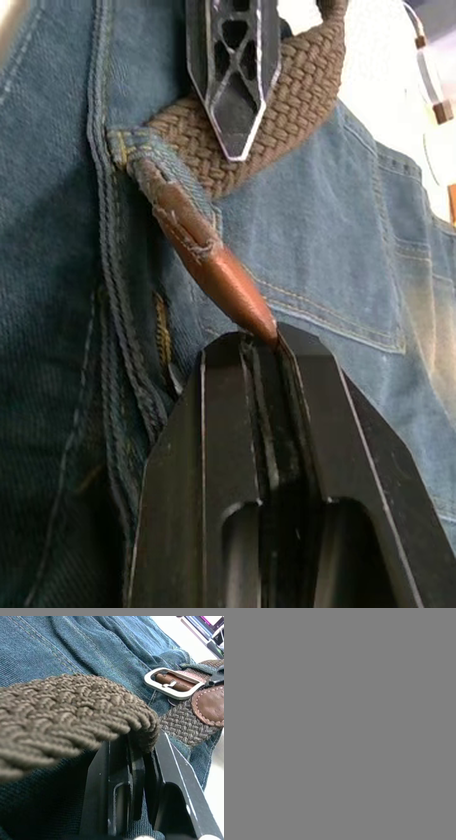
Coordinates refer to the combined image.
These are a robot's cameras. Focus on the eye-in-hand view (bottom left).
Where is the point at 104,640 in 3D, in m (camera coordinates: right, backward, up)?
(-0.006, -0.159, 0.076)

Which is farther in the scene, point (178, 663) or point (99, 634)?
point (178, 663)

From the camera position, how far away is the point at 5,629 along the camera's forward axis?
0.357ft

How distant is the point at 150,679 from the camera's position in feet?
0.515

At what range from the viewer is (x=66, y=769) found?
8.2 centimetres

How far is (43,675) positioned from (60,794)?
0.067m

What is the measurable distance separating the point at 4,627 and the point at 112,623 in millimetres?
117

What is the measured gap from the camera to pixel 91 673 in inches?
5.22

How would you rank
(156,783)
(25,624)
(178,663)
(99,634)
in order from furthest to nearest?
(178,663) > (99,634) > (25,624) > (156,783)

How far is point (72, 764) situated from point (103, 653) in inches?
4.07

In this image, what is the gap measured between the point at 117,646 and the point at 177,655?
0.314ft

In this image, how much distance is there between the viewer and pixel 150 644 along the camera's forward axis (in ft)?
0.836

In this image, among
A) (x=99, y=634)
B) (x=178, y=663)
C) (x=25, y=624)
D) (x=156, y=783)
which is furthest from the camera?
(x=178, y=663)

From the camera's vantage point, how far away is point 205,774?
138mm

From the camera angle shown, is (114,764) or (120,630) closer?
(114,764)

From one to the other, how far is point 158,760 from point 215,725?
0.071 meters

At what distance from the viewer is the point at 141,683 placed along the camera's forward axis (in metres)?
0.159

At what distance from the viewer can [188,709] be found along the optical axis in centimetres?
12.0

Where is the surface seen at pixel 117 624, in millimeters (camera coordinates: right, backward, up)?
(6, -194, 109)

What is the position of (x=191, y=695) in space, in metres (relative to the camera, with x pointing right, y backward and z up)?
(0.057, -0.130, 0.024)

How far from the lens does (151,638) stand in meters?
0.288

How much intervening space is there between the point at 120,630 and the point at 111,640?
35mm

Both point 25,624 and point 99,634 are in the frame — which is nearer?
point 25,624
